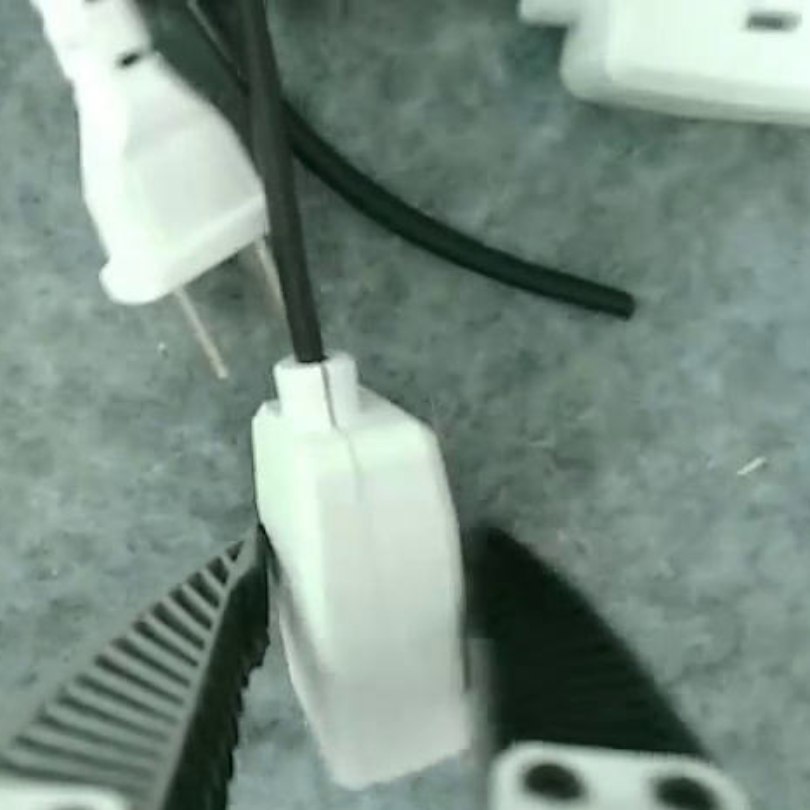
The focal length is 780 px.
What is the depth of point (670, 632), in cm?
13.8
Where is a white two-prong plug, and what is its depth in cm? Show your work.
Location: (172, 191)
Edge pixels: (85, 198), (248, 158)
Size in the image = sqrt((248 - 85)^2 + (198 - 158)^2) = 168 px
Physical size ≈ 2.0 cm
Distance from the camera = focal length * physical size / size in the image = 780 * 2.0 / 168 = 9.3 cm
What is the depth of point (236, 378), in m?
0.117
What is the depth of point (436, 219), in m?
0.113
